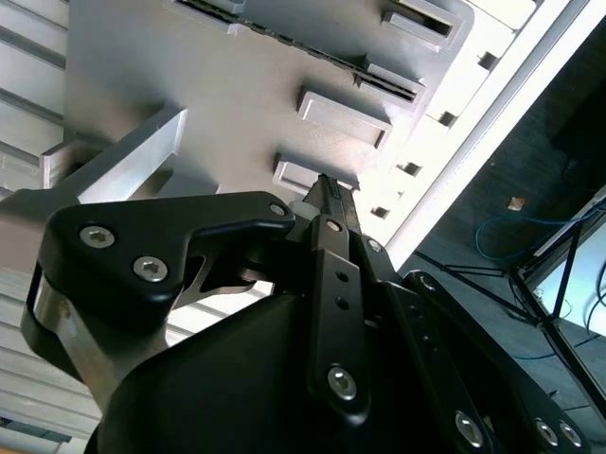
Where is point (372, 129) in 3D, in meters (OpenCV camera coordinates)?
(0.044, -0.059, 0.232)

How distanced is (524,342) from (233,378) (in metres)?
1.79

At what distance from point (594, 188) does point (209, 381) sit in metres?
1.42

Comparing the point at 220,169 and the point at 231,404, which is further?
the point at 220,169

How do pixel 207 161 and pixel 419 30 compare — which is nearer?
pixel 419 30

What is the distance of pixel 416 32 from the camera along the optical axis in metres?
0.19

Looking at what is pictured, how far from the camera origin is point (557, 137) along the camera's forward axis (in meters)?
1.07

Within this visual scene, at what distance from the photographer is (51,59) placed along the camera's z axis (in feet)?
0.77

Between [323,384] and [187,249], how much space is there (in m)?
0.04

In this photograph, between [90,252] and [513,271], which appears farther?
[513,271]

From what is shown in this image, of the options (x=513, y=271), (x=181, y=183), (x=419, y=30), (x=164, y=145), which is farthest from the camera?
(x=513, y=271)

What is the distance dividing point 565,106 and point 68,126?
121.0 centimetres

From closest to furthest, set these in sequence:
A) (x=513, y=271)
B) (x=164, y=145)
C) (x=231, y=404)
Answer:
(x=231, y=404) → (x=164, y=145) → (x=513, y=271)

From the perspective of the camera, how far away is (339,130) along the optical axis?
235 mm

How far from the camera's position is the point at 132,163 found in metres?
0.18

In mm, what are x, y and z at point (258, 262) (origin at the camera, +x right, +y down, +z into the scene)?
(-13, 12, 113)

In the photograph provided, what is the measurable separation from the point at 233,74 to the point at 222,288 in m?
0.16

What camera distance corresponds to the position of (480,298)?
1.40 metres

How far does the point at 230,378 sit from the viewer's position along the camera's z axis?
0.07 meters

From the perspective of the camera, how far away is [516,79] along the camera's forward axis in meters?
0.23

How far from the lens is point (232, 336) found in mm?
73

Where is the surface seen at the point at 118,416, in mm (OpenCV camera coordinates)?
(-26, 28, 54)

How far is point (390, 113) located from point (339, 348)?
19.3cm
